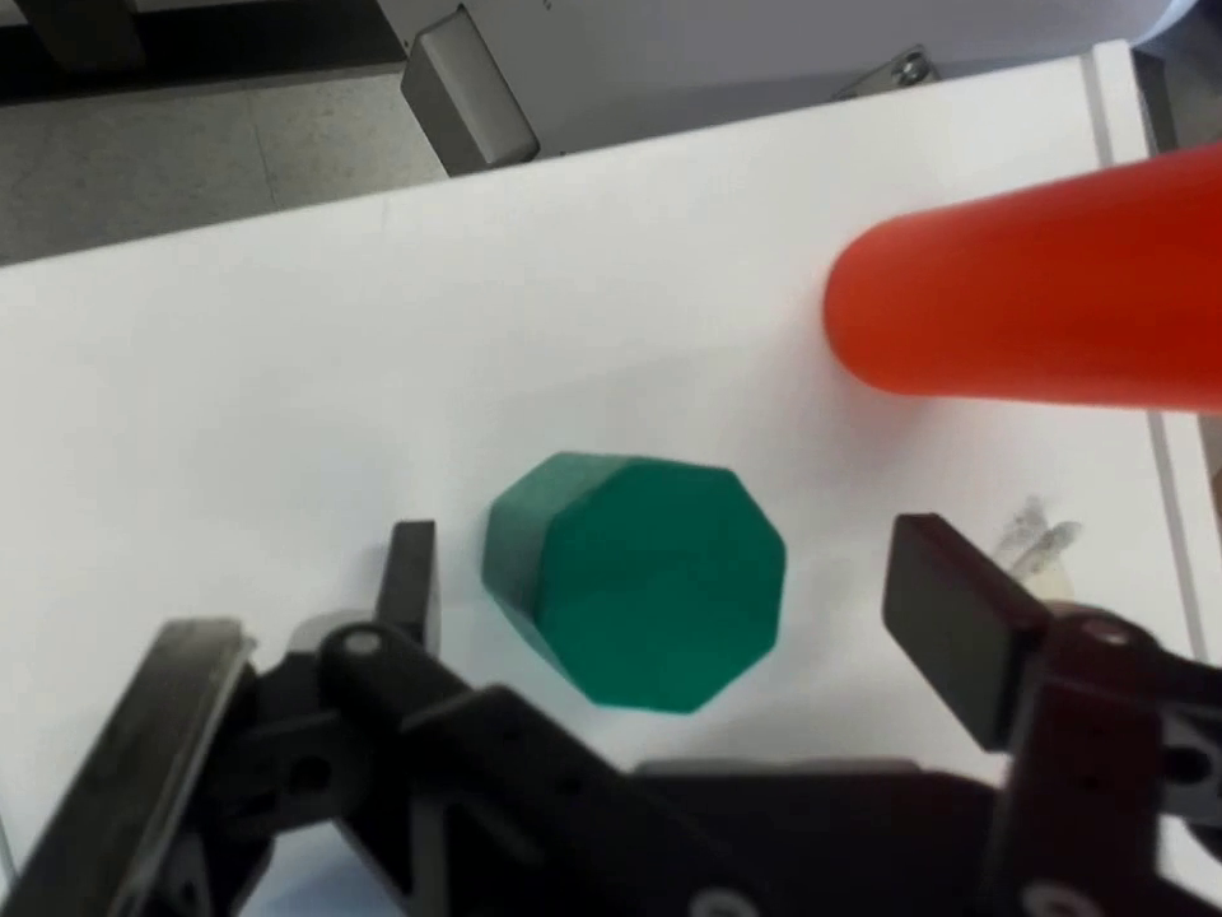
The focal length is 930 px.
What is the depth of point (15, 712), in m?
0.16
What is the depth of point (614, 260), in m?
0.18
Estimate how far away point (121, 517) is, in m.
0.16
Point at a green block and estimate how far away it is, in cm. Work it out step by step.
Location: (657, 578)
Edges: (482, 564), (780, 599)
Apparent size = √((780 - 482)² + (599 - 564)²) = 300 px
Physical size ≈ 5.2 cm
Distance from the camera = focal length × physical size / apparent size = 930 × 5.2 / 300 = 16.1 cm
